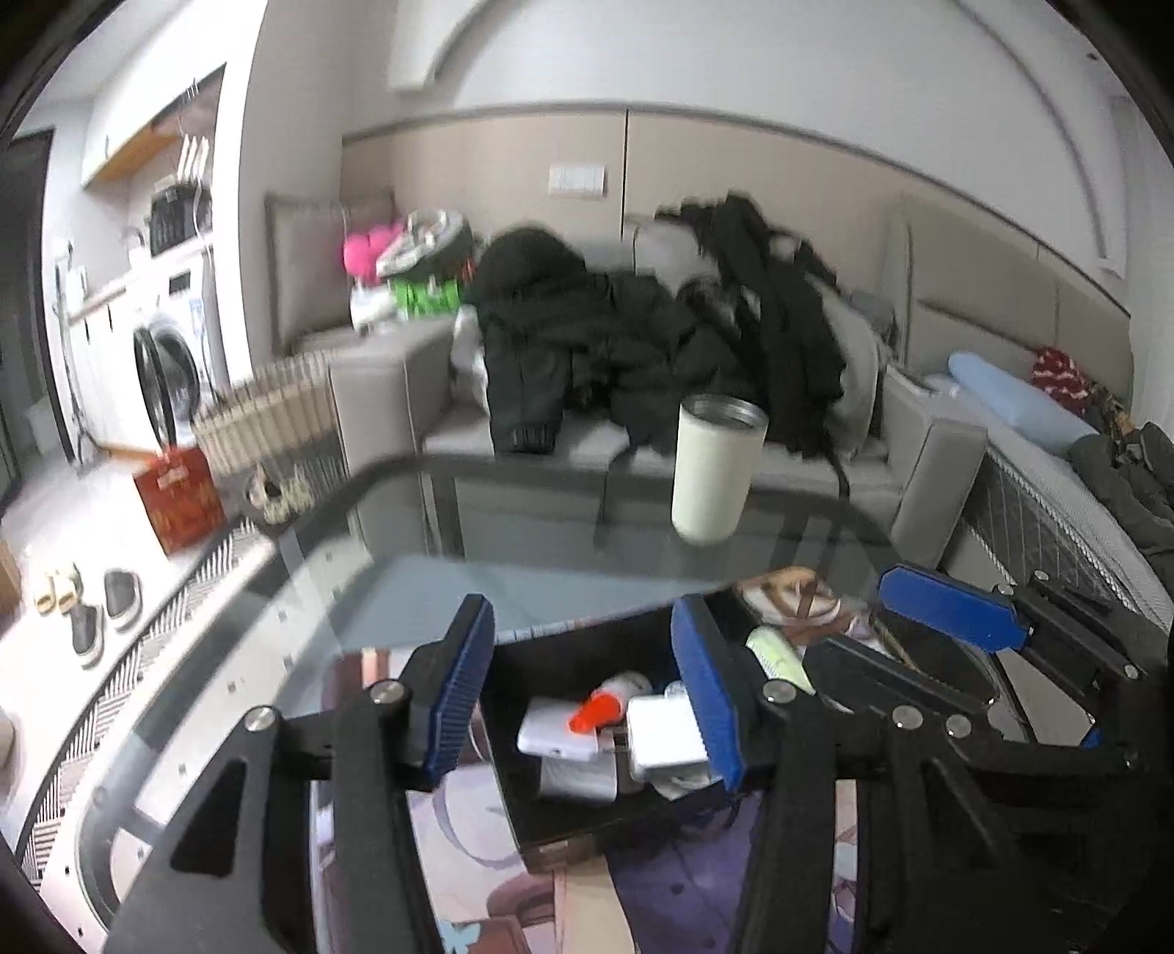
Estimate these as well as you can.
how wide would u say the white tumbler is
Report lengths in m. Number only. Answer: 0.074
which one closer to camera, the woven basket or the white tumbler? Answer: white tumbler
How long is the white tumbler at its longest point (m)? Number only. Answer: 0.150
